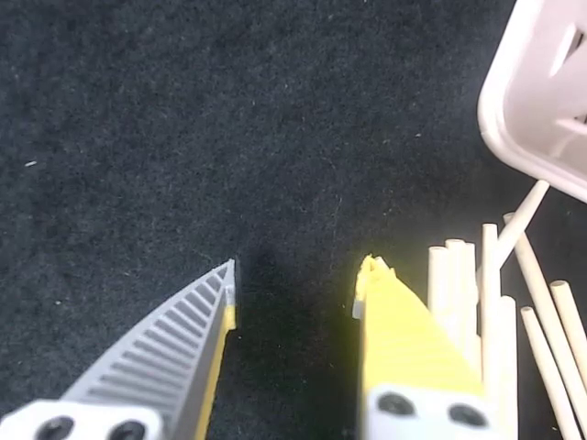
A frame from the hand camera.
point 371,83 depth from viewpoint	13.5 centimetres
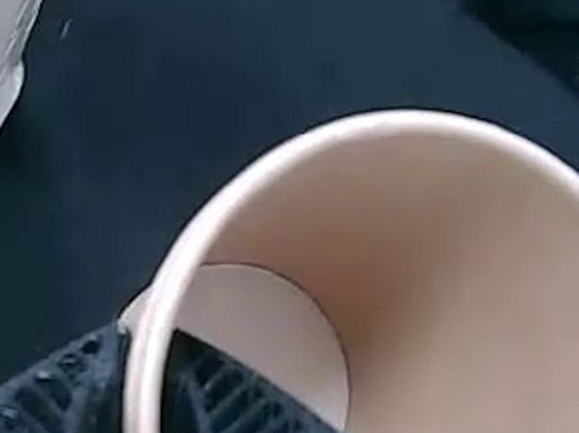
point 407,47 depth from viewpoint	43.6 centimetres
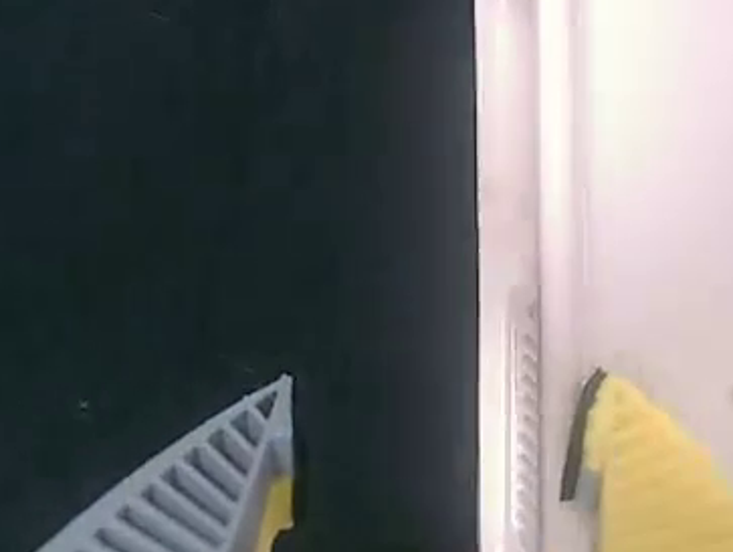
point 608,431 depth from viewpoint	11.4 centimetres
